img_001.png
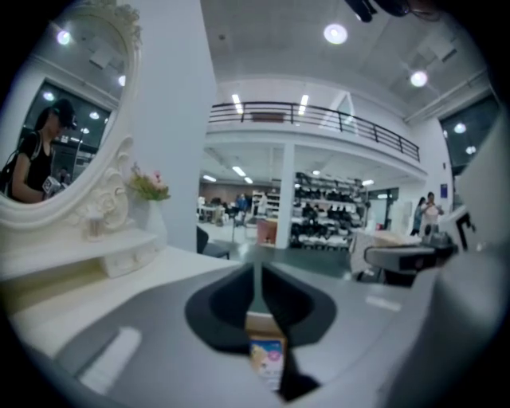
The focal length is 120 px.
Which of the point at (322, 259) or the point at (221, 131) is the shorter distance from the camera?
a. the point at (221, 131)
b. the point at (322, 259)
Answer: b
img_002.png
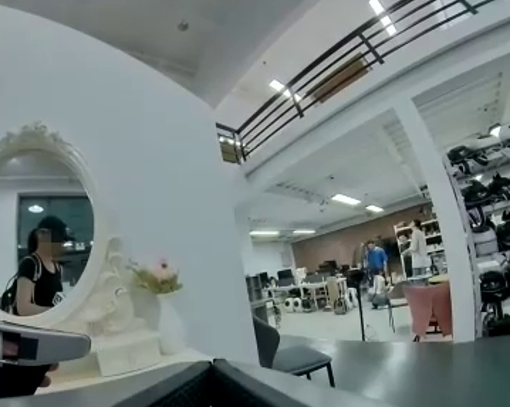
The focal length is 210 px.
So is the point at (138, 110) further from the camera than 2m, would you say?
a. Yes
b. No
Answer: b
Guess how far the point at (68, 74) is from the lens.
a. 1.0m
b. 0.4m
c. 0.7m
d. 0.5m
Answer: c
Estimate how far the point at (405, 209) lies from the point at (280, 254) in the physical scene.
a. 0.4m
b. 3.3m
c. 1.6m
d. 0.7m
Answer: b
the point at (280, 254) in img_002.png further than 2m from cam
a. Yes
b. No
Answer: a
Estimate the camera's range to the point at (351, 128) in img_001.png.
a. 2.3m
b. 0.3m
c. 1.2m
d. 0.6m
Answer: a
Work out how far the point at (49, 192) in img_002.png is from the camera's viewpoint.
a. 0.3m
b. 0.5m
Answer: b
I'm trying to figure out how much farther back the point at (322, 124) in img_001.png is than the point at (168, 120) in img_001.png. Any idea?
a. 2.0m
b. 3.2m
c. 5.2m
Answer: a
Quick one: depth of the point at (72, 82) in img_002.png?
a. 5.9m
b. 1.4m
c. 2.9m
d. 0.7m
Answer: d
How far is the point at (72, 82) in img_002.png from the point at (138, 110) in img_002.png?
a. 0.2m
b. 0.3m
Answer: b
